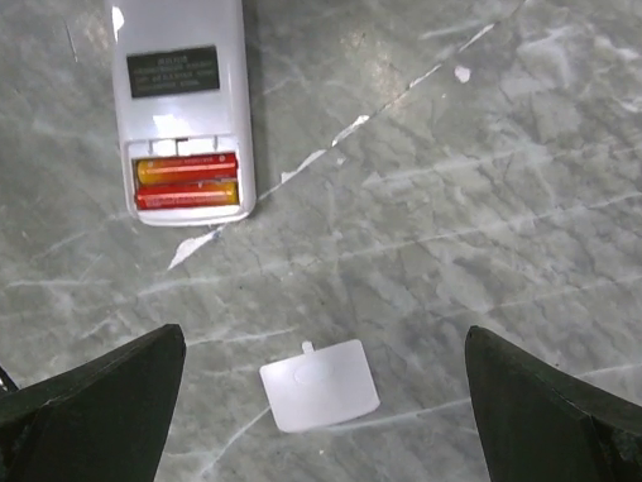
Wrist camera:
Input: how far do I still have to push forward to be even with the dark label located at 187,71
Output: 10.5 cm or so.
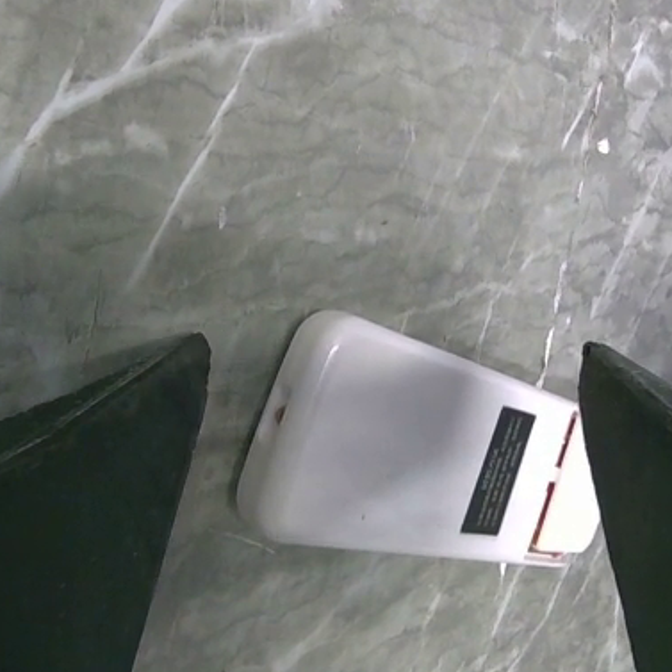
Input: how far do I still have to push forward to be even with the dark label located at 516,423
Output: 1.3 cm or so.
